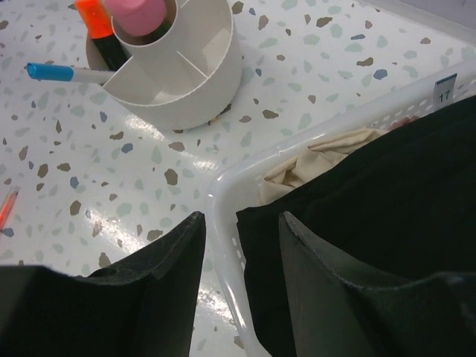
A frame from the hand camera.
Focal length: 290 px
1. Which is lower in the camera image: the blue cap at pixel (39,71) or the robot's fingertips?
The robot's fingertips.
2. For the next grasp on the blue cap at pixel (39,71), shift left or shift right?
Left.
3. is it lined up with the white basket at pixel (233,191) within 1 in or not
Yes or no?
No.
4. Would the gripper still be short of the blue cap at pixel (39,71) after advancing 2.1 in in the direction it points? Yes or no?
Yes.
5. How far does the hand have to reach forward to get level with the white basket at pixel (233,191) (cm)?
About 6.4 cm.
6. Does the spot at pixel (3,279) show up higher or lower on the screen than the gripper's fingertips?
Lower.
